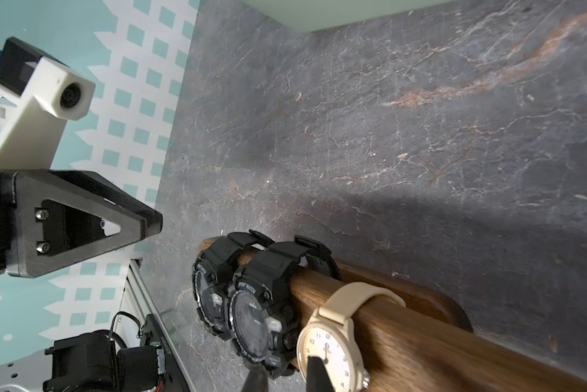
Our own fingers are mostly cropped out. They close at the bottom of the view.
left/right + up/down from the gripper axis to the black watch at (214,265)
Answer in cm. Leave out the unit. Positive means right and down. (-4.6, 2.3)
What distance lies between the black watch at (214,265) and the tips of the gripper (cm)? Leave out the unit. 11.1
